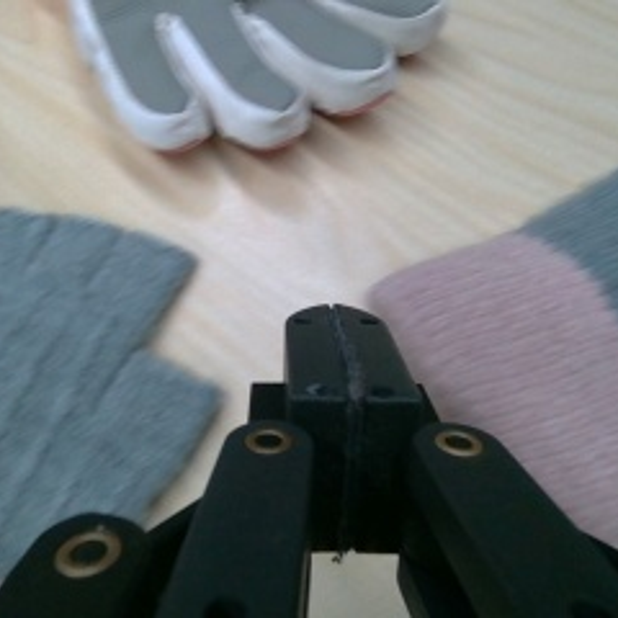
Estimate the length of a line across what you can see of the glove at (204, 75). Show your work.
Actual size: about 9.9 cm
Endpoints: (99, 75), (395, 75)
Size in the image = 395 - 99 = 296 px
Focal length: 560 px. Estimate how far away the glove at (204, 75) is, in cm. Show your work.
Distance from the camera = focal length * actual size / size in the image = 560 * 9.9 / 296 = 18.7 cm
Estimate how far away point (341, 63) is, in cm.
17.8
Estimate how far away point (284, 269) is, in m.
0.177
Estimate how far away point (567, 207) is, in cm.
17.3
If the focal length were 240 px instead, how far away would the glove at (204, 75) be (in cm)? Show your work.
Distance from the camera = focal length * actual size / size in the image = 240 * 9.9 / 296 = 8.0 cm
